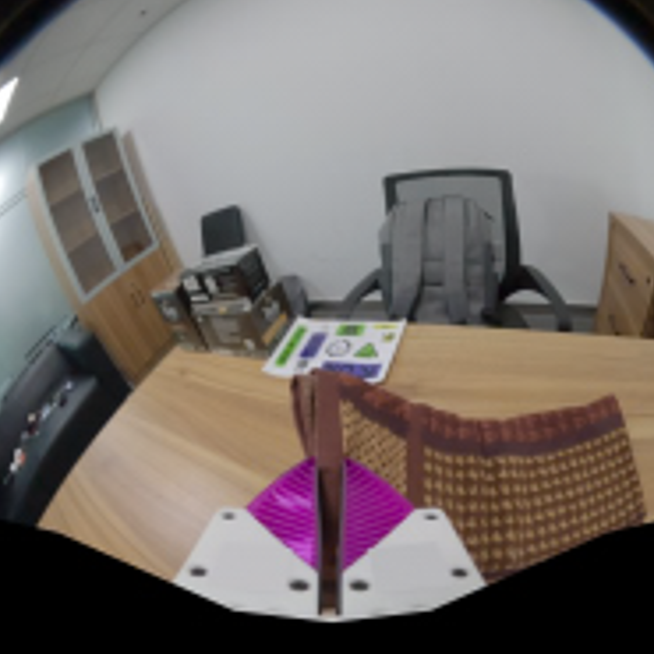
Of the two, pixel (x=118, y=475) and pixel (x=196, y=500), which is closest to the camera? pixel (x=196, y=500)
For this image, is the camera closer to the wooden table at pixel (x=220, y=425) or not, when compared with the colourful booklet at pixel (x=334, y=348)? Yep
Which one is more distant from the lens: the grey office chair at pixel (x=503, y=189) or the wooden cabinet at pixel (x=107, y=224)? wooden cabinet
